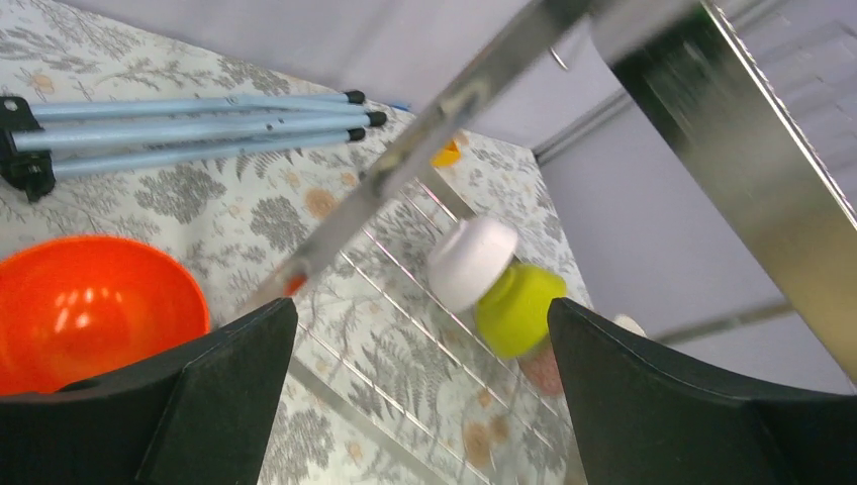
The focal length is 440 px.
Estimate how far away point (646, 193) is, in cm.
76.7
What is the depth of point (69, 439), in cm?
5.5
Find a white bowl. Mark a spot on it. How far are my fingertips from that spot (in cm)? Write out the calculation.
Where the fingertips would meet: at (424, 302), depth ≈ 14.9 cm
White bowl: at (471, 255), depth ≈ 41.2 cm
Forward = object depth - fingertip depth = 41.2 - 14.9 = 26.3 cm
Right of the fingertips ≈ 4.1 cm
Down from the fingertips ≈ -1.1 cm
Total distance = sqrt(forward^2 + right^2 + down^2) = sqrt(26.3^2 + 4.1^2 + (-1.1)^2) = 26.6 cm
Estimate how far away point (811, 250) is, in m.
0.154
